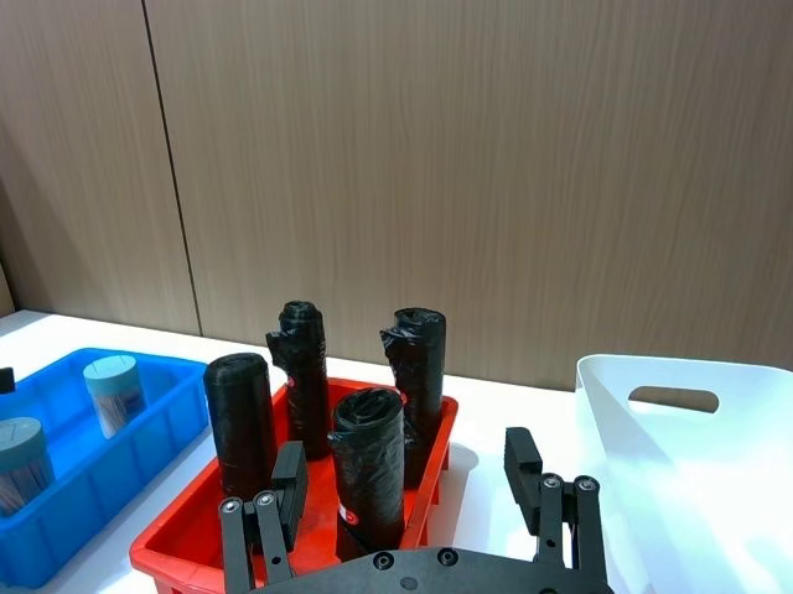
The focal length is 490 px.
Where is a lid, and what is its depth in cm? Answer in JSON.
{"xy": [22, 444], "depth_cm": 38.8}
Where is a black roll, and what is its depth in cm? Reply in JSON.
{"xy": [367, 444], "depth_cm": 28.1}
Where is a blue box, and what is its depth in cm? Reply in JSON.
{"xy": [100, 473], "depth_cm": 40.3}
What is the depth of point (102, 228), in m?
0.753
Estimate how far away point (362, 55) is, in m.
0.544
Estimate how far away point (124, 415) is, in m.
0.507
